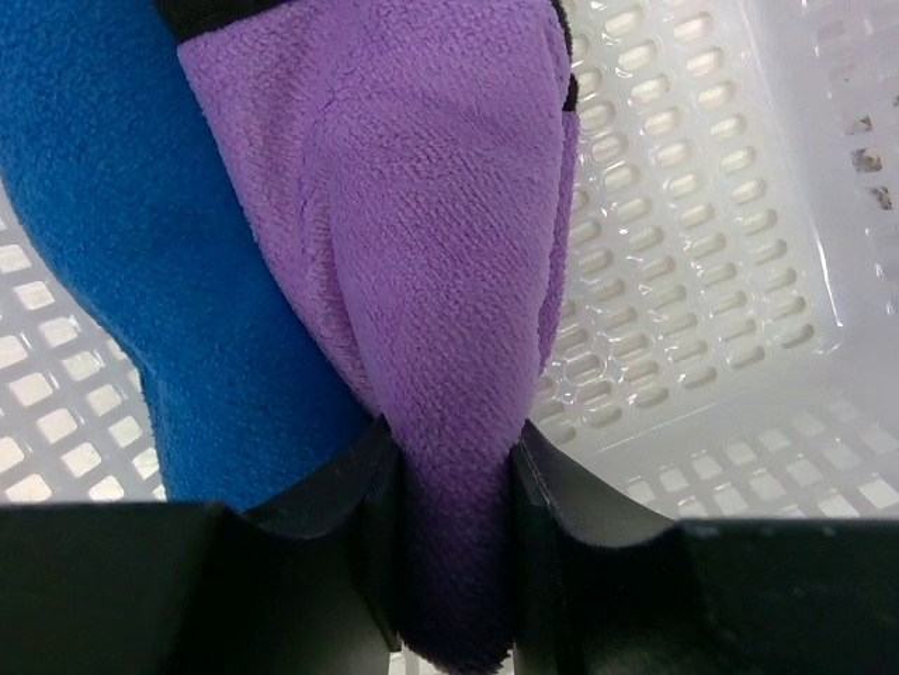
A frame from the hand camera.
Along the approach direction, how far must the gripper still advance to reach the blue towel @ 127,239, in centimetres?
1 cm.
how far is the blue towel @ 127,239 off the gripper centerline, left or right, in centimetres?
Left by 7 cm.
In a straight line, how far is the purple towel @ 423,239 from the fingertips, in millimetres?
59 mm.
